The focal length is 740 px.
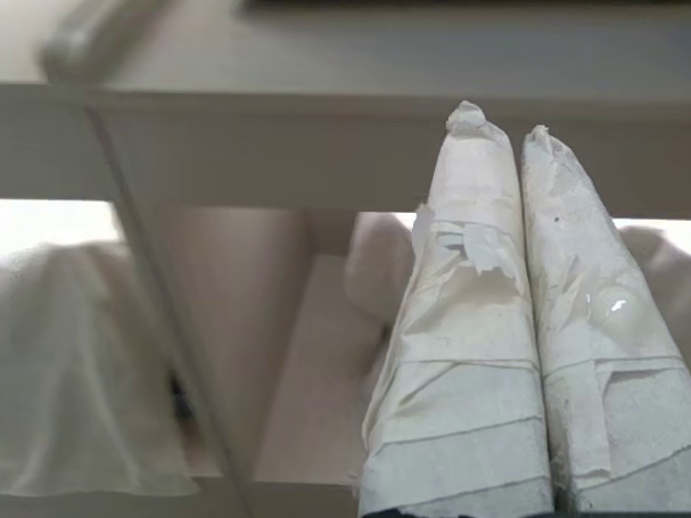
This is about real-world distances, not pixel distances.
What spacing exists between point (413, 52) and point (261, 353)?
46.0 cm

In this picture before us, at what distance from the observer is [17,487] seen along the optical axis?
35.09 inches

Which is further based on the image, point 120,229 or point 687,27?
point 120,229

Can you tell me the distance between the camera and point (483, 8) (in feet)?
1.700

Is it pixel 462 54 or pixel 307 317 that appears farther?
pixel 307 317

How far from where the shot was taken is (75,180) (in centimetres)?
56.6

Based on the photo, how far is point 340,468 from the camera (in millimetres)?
844

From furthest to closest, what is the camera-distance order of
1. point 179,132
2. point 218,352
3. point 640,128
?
point 218,352 > point 179,132 > point 640,128

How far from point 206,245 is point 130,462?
0.307m

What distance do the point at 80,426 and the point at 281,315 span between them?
0.244 meters

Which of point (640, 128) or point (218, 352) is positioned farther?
point (218, 352)

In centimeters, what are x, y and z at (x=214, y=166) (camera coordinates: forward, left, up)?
(52.9, 8.9, 6.5)

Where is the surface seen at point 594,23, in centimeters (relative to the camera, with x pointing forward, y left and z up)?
(49.0, -17.4, 16.5)

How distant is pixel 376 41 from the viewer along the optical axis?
0.499 meters

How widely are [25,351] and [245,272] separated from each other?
0.873 ft

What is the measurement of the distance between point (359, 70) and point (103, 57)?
16.8 cm

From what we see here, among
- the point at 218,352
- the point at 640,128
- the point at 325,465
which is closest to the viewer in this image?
the point at 640,128

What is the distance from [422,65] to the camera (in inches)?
18.62

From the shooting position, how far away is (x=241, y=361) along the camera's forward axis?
798 millimetres

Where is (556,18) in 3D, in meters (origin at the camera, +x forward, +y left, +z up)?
(0.499, -0.149, 0.170)

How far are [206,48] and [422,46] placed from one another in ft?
0.486

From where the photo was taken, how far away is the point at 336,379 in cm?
92.6

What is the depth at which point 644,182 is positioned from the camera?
1.543ft
